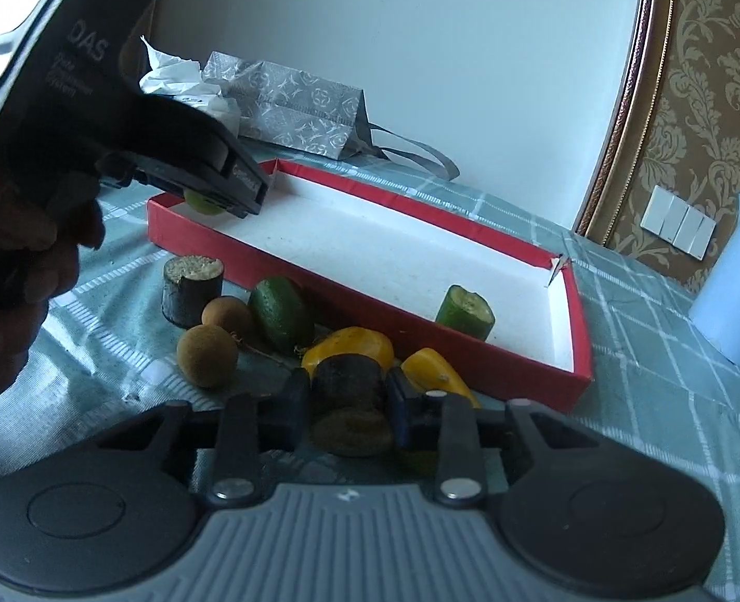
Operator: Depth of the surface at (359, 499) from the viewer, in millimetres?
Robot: Roughly 56 millimetres.
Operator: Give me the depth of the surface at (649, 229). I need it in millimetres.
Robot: Roughly 602 millimetres.
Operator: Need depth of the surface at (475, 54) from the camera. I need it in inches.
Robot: Roughly 25.8 inches.
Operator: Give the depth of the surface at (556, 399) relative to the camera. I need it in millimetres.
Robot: Roughly 198 millimetres.
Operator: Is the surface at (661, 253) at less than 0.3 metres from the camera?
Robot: No.
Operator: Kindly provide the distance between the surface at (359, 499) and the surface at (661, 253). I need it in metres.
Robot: Roughly 0.823 metres.
